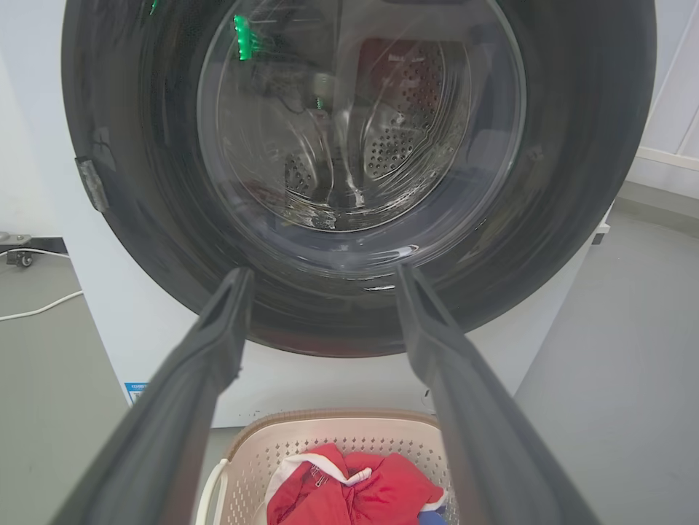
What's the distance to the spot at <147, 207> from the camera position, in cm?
31.7 centimeters, roughly.

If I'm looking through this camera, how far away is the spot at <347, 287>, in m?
It's roughly 0.400 meters from the lens.

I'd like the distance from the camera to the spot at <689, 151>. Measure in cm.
Approximately 146.8 centimeters.

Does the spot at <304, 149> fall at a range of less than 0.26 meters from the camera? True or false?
false

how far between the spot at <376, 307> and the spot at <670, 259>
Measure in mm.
Close to 1261 millimeters.

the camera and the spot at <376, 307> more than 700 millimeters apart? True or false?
false

